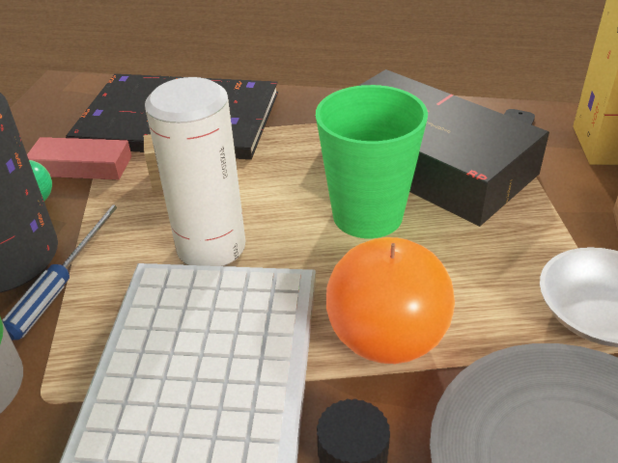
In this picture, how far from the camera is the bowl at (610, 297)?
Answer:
46.2 cm
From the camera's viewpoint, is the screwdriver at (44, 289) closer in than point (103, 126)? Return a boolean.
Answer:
true
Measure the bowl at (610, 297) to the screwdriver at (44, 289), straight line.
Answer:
38.9 cm
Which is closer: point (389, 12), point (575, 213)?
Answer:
point (575, 213)
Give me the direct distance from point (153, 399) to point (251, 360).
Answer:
6.3 cm
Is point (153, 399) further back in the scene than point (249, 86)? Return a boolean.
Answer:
false
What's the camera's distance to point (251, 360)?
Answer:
41.4 cm
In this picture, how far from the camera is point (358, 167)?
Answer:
46.7 cm
